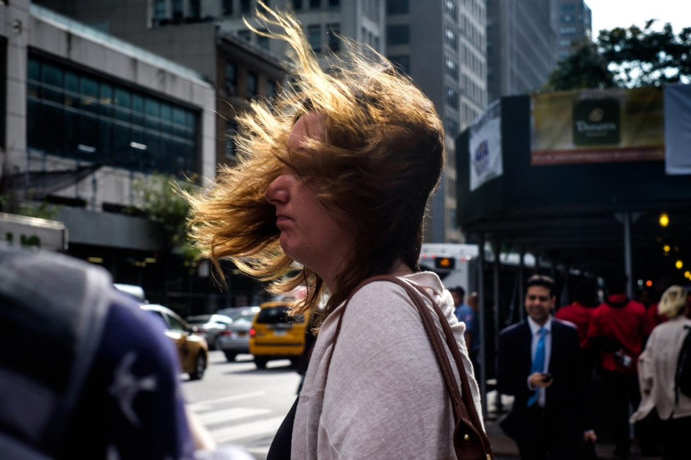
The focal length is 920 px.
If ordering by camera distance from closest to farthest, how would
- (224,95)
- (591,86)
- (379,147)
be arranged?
1. (379,147)
2. (591,86)
3. (224,95)

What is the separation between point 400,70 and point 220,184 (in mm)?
606

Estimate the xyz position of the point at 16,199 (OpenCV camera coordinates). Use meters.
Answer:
(-10.22, -0.93, 28.53)

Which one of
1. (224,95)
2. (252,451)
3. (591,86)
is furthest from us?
(224,95)

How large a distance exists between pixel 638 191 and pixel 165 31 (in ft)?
145

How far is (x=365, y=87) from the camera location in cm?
189

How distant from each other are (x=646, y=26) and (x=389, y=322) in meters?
26.7

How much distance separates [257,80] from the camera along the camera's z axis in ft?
169

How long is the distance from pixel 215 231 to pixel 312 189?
17.1 inches

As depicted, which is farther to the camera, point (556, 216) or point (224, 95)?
point (224, 95)

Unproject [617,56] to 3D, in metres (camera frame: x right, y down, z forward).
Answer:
(8.18, -5.21, 27.62)

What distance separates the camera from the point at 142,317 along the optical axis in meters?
0.73

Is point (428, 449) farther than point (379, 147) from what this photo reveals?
No

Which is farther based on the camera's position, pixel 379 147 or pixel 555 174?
pixel 555 174

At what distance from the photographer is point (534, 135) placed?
10.6 m

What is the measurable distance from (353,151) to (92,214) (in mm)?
33111

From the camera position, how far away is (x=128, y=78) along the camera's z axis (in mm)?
38031

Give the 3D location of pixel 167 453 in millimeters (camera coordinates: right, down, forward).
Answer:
(-141, 177, 728)

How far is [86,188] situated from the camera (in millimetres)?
34844

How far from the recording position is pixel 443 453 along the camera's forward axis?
1517 mm

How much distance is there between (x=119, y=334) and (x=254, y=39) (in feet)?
251

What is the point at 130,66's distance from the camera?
125ft

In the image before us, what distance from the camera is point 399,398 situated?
1434 mm
